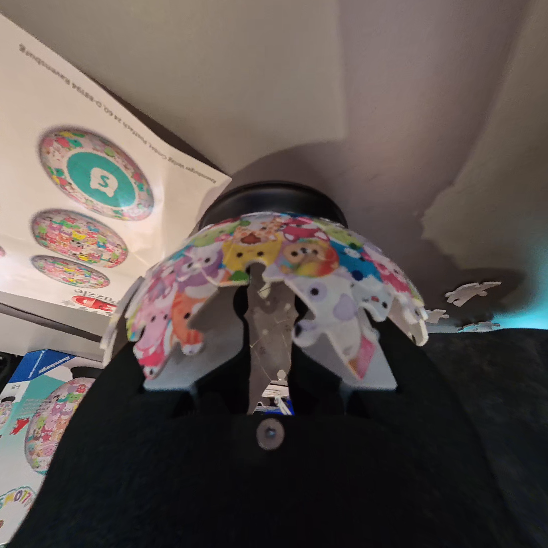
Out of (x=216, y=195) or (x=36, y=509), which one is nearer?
(x=36, y=509)

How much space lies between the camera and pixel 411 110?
0.282 ft

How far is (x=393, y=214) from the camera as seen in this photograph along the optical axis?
12.8 cm

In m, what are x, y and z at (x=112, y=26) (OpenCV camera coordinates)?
(-0.047, -0.073, 0.067)

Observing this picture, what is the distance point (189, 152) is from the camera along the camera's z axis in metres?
0.098

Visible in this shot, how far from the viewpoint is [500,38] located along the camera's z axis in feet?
0.230

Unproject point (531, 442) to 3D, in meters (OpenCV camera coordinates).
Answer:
(0.189, 0.124, 0.168)

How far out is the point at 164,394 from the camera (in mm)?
60

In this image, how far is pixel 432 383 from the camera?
63mm

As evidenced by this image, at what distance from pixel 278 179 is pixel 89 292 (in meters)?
0.188

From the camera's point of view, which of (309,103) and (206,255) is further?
(309,103)

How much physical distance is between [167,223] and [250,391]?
0.376 ft

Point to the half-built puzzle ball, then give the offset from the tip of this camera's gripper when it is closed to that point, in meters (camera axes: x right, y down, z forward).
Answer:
(296, 267), offset (0.007, 0.008, -0.087)

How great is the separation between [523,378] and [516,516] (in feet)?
0.347

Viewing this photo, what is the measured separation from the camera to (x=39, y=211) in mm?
121

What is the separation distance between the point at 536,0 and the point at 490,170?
0.057 metres

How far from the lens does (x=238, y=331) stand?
0.078 metres

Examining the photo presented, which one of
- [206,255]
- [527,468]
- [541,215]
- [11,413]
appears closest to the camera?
[206,255]
